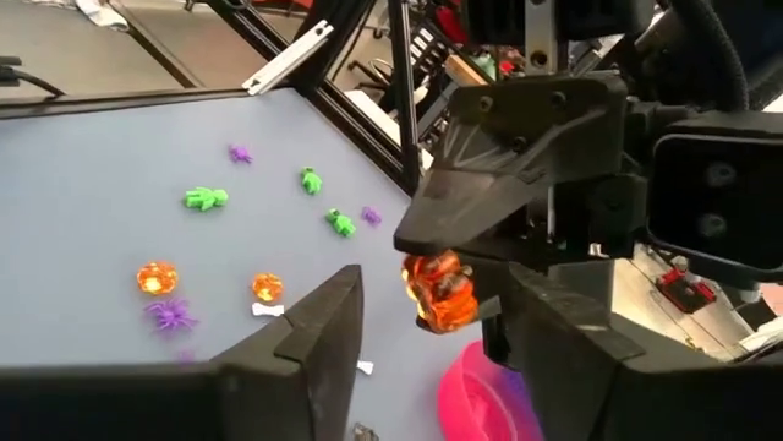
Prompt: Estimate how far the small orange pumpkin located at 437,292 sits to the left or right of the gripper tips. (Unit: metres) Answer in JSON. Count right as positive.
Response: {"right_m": 0.001}

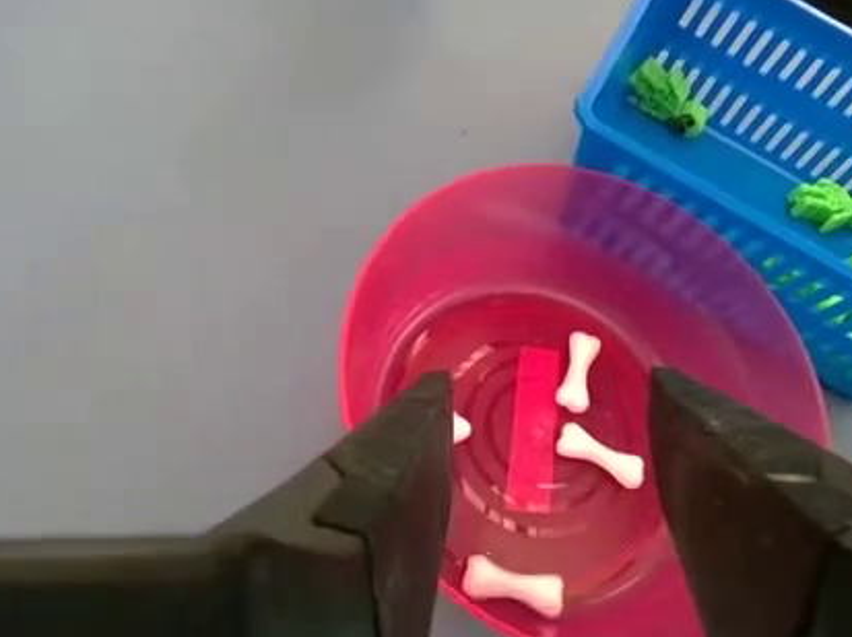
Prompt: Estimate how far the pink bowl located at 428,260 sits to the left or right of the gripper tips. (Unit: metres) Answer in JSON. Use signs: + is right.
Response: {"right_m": -0.026}

